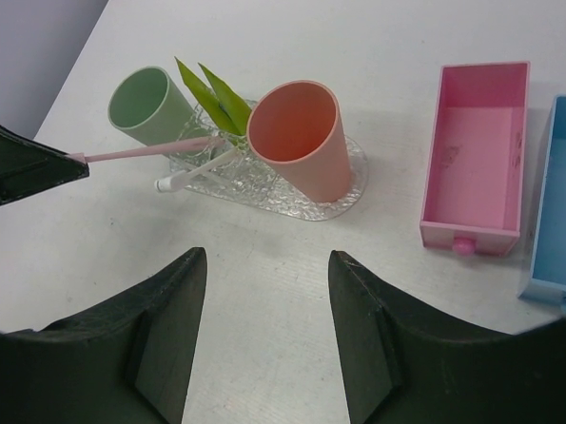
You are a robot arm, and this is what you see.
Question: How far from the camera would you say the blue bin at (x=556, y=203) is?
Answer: 0.353 m

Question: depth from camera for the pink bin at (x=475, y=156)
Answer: 0.395 m

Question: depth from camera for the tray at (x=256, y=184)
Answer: 0.481 m

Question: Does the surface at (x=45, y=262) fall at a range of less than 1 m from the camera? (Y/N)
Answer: Y

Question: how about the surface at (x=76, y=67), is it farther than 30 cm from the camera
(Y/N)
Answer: Y

